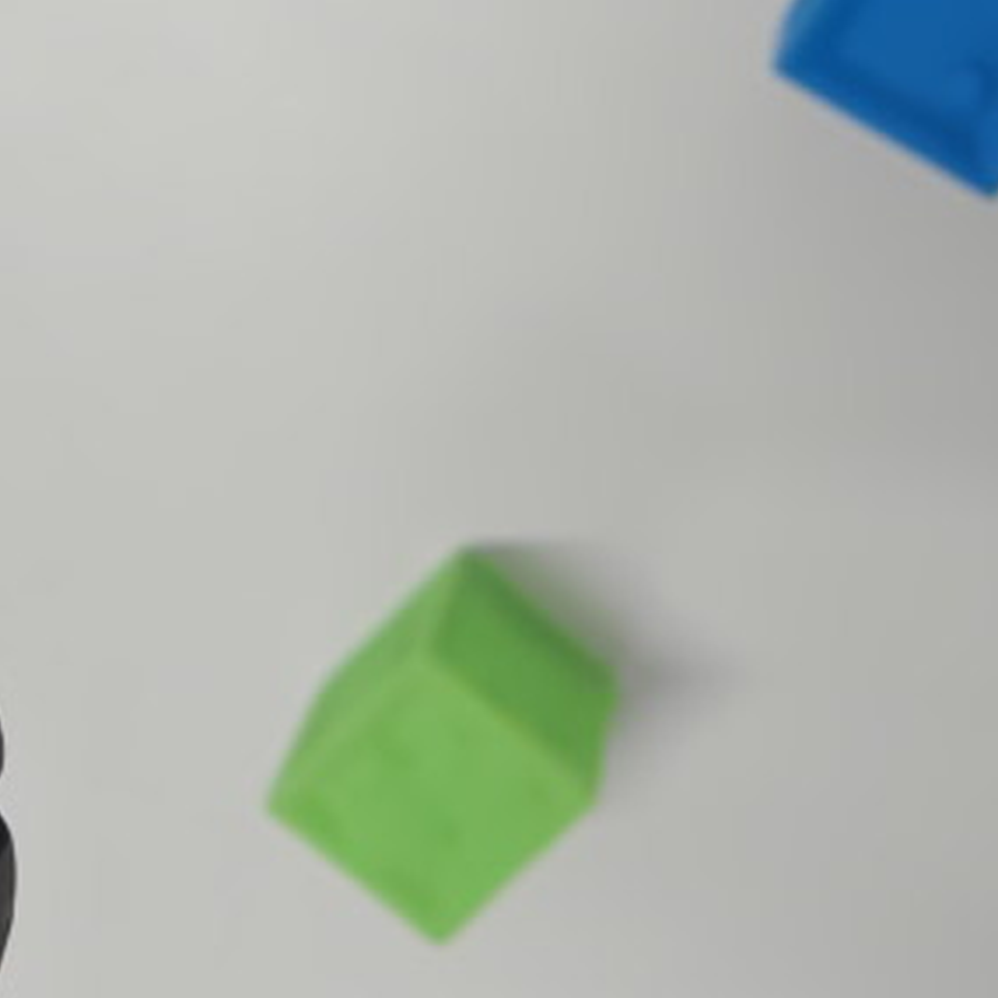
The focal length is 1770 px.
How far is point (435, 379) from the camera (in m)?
0.429
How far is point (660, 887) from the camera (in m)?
0.466
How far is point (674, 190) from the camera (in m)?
0.415
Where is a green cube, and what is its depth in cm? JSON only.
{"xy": [446, 744], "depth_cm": 39.8}
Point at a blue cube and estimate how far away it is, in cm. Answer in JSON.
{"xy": [957, 8], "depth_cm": 35.3}
